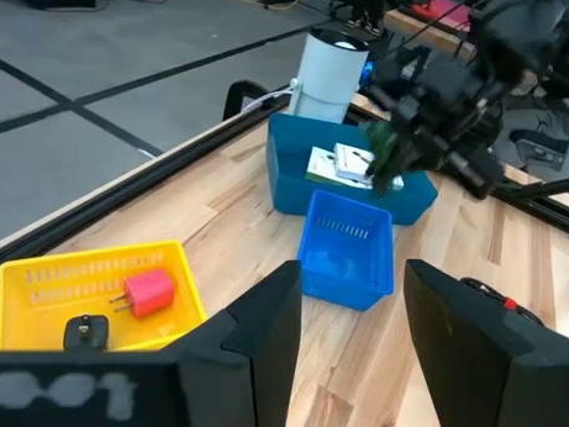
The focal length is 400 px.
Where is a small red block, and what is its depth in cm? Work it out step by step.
Position in the image: (149, 290)
Edge pixels: (143, 275), (157, 310)
Size in pixels = √((157 − 143)² + (310 − 275)²) = 38 px
Real size ≈ 3.8 cm
Distance = focal length × real size ÷ size in pixels = 400 × 3.8 ÷ 38 = 40.0 cm
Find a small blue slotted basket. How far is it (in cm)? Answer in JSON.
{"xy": [347, 235], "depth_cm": 58.6}
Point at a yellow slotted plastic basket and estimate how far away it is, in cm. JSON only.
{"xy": [59, 286], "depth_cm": 37.3}
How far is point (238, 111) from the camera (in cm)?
80.8
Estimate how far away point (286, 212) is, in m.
0.59
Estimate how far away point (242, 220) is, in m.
0.55
